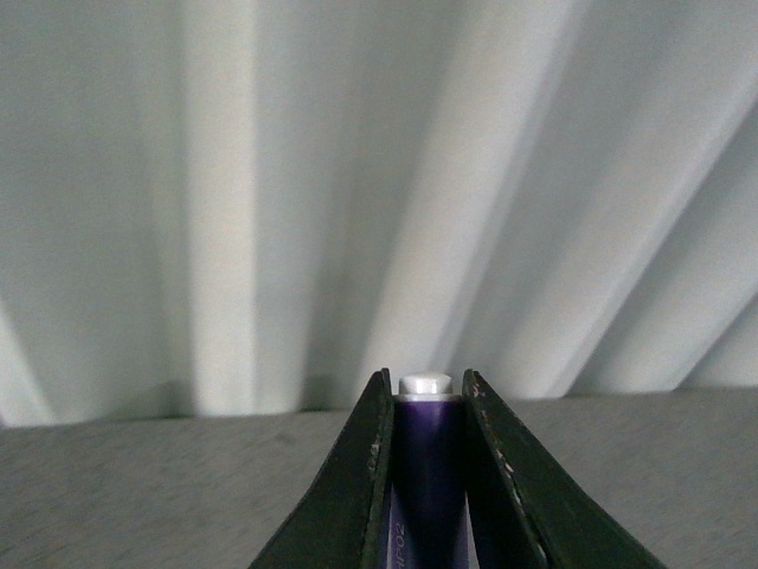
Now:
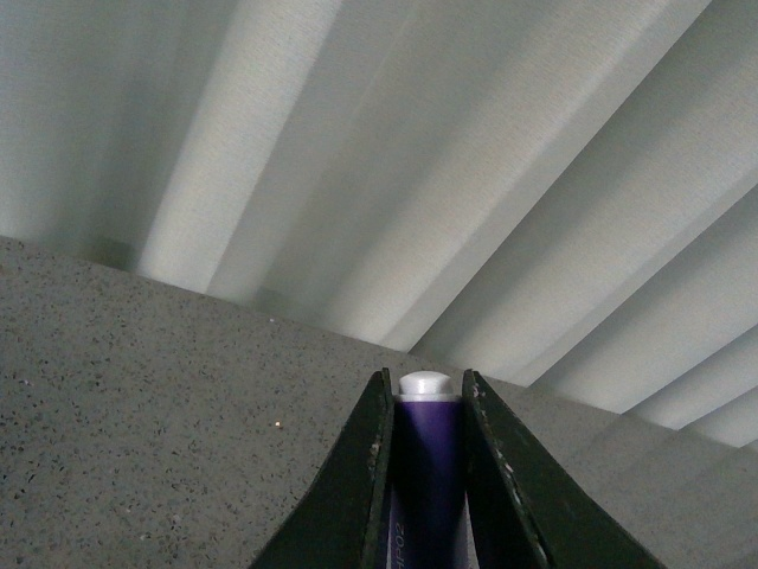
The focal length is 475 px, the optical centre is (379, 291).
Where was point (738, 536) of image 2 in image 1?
out of view
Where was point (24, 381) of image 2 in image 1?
hidden
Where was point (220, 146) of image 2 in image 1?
[414, 313]
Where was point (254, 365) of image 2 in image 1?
hidden
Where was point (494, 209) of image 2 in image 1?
[626, 280]
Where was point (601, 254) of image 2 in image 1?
[724, 273]
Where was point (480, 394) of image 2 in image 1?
on the gripper
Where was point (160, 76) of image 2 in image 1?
[352, 272]
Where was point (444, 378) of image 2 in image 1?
on the gripper
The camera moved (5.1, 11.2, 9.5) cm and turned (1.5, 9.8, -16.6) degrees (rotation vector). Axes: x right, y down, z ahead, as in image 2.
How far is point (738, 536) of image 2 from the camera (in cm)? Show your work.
In image 1: out of view, so can't triangulate
Depth ~ 52.9 cm
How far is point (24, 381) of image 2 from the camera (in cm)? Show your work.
In image 1: hidden, so can't triangulate
Depth ~ 23.7 cm
